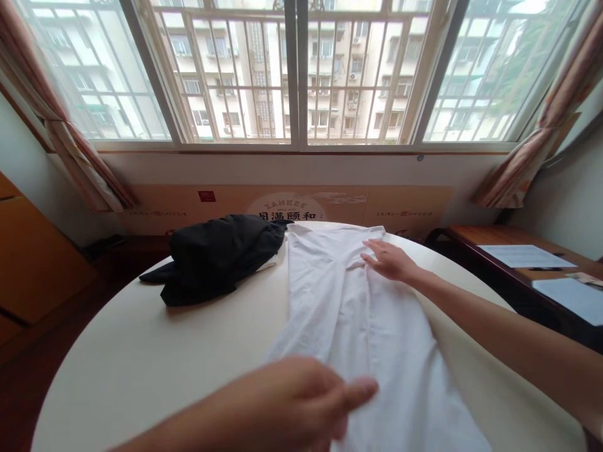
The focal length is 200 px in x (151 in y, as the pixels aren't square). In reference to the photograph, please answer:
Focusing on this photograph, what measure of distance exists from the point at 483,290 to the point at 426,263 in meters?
0.14

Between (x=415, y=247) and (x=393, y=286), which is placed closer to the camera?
(x=393, y=286)

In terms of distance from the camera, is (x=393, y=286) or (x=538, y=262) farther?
(x=538, y=262)

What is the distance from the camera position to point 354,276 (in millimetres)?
457

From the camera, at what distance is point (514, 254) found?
0.99 meters

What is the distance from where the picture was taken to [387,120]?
1.58m

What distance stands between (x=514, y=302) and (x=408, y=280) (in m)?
1.08

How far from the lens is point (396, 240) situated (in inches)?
25.82

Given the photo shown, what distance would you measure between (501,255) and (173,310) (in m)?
1.39

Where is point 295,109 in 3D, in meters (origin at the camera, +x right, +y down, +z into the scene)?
(-0.032, -0.868, 1.131)

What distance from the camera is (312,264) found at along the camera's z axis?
507 millimetres

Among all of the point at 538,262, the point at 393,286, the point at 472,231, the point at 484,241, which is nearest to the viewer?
the point at 393,286

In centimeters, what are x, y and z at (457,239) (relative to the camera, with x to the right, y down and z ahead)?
(95.3, 10.7, 119.8)

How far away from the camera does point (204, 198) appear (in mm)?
1448

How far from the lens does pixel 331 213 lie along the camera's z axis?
151.1cm

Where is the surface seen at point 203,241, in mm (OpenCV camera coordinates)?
(-198, 43, 411)

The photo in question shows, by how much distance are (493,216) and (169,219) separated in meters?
2.38

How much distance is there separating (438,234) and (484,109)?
1328 mm

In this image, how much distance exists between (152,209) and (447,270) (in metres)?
1.78

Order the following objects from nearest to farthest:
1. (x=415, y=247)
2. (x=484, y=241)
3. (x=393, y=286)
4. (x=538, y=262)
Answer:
1. (x=393, y=286)
2. (x=415, y=247)
3. (x=538, y=262)
4. (x=484, y=241)

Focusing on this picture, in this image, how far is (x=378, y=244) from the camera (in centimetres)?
48.4

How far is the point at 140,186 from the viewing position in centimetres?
140.0

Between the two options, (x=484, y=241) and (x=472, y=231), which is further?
(x=472, y=231)
